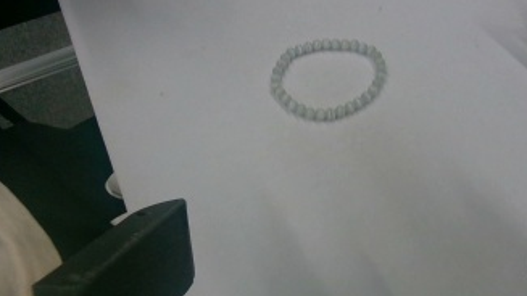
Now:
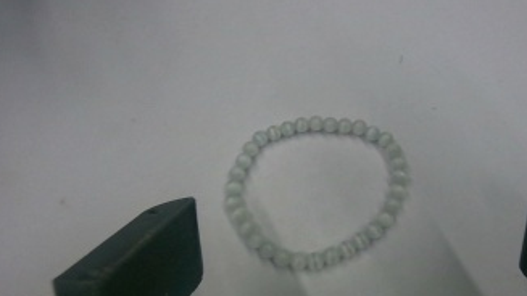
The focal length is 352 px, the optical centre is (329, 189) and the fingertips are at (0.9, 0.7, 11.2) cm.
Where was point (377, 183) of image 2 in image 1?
[366, 75]
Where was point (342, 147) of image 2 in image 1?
[343, 57]
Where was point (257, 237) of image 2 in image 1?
[292, 103]
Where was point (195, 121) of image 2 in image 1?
[246, 46]
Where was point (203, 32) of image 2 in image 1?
out of view
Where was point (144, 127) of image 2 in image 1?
[211, 51]
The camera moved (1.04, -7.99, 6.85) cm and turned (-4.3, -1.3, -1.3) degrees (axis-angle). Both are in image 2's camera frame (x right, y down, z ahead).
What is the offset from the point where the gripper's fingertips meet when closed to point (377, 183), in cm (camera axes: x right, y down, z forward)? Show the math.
In image 1: (366, 75)
Lens distortion: small
Without the rotation = (366, 75) rotated by (4.3, 1.3, 1.3) degrees = (378, 46)
Parallax in y = 46 − 183 = -137 px
Pixels from centre = 46 − 189 = -143 px
Depth = (focal length × move down − pixels from centre × move ahead) ÷ parallax = (352 × (-7.99) − (-143) × 6.85) ÷ (-137) = (-2812.48 − (-979.55)) ÷ (-137) = -1832.93 ÷ (-137) = 13.4 cm
Right of the camera = (x − centre x) × depth ÷ focal length = (377 − 329) × 13.4 ÷ 352 = 1.8 cm
Down from the camera = (y − centre y) × depth ÷ focal length = (183 − 189) × 13.4 ÷ 352 = -0.2 cm
Offset = (right, down, depth) − fingertips = (1.8, -0.2, 13.4) − (0.9, 0.7, 11.2) = (0.9, -0.9, 2.2) cm
Between the fingers? no
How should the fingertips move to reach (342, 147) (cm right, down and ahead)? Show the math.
In image 1: (343, 57)
Lens distortion: small
Without the rotation = (343, 57) rotated by (4.3, 1.3, 1.3) degrees = (355, 26)
Parallax in y = 26 − 147 = -121 px
Pixels from centre = 26 − 189 = -163 px
Depth = (focal length × move down − pixels from centre × move ahead) ÷ parallax = (352 × (-7.99) − (-163) × 6.85) ÷ (-121) = (-2812.48 − (-1116.55)) ÷ (-121) = -1695.93 ÷ (-121) = 14.0 cm
Right of the camera = (x − centre x) × depth ÷ focal length = (342 − 329) × 14.0 ÷ 352 = 0.5 cm
Down from the camera = (y − centre y) × depth ÷ focal length = (147 − 189) × 14.0 ÷ 352 = -1.7 cm
Offset = (right, down, depth) − fingertips = (0.5, -1.7, 14.0) − (0.9, 0.7, 11.2) = (-0.4, -2.4, 2.8) cm
Between the fingers? no
